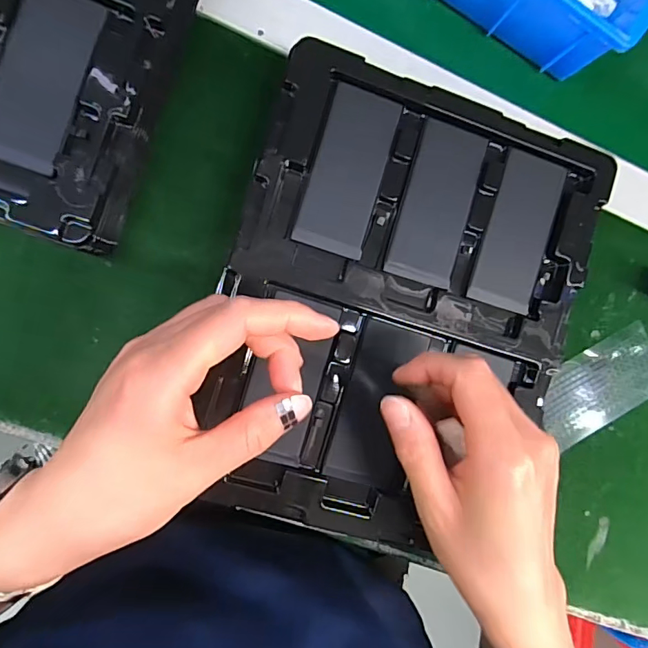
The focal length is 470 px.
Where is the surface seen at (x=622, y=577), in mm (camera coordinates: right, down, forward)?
(239, 202, 373)

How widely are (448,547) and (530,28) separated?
32.7 cm

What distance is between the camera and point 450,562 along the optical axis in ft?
0.73

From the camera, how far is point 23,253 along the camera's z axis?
29.5cm

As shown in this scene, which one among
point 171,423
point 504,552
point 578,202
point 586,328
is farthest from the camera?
point 586,328

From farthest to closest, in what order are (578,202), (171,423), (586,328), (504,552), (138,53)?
(586,328) → (578,202) → (138,53) → (504,552) → (171,423)

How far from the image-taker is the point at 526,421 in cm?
21.6

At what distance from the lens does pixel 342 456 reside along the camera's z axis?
0.29m

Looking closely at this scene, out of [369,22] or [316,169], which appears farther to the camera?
[369,22]

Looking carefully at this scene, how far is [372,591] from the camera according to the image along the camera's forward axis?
31.1 cm

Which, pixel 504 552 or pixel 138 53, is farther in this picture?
pixel 138 53

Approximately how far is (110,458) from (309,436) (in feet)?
0.43

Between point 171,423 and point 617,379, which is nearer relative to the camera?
point 171,423

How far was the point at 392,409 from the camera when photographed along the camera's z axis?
0.22 metres

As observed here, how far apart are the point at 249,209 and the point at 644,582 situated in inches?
16.60

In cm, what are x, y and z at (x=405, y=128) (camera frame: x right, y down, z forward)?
(5.0, -12.0, 28.7)

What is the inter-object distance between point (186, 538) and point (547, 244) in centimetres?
30.5

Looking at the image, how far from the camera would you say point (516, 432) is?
0.21m

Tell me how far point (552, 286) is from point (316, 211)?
16.0 cm

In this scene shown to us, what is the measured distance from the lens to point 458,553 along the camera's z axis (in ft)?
0.71

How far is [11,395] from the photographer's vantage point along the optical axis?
299mm

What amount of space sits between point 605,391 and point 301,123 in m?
0.30

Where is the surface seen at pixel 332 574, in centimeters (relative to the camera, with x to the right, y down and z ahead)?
(0.5, 15.5, 28.9)
